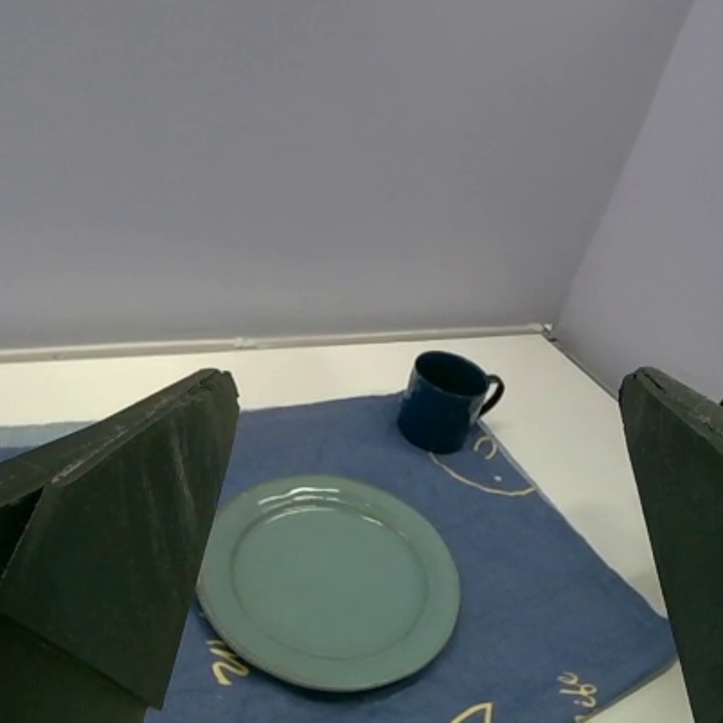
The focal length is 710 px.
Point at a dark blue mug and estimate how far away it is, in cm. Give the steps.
Pixel: (445, 403)
Opposite edges: (424, 448), (467, 361)
Apparent size = sqrt((467 - 424)^2 + (448 - 361)^2) = 97 px
Physical size: about 11.4 cm
Distance = focal length * physical size / apparent size = 710 * 11.4 / 97 = 83.4 cm
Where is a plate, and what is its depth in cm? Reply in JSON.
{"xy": [330, 583], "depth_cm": 57.6}
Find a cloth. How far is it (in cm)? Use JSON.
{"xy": [556, 637], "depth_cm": 60.5}
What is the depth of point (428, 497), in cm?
71.1
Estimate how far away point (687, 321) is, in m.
1.012
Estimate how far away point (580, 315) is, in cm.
117.6
